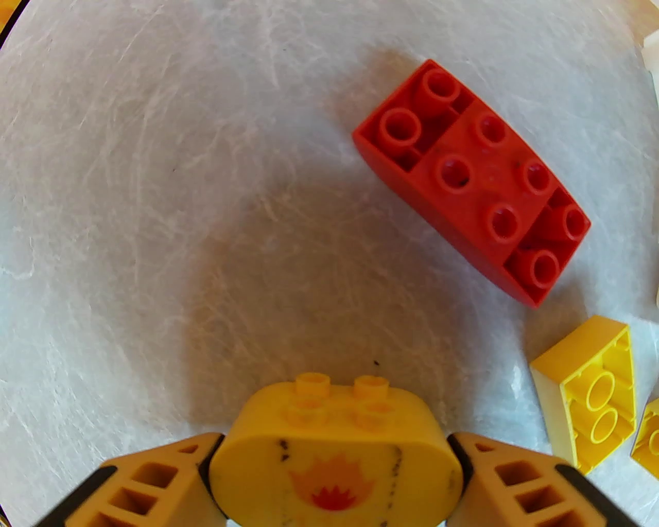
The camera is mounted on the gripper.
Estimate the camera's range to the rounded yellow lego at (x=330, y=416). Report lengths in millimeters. I'd estimate 78 millimeters.
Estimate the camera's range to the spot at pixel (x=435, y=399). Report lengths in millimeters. I'd estimate 99 millimeters.
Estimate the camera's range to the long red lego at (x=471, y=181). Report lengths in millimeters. I'd estimate 71 millimeters.
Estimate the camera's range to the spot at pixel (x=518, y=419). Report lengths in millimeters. I'd estimate 99 millimeters.
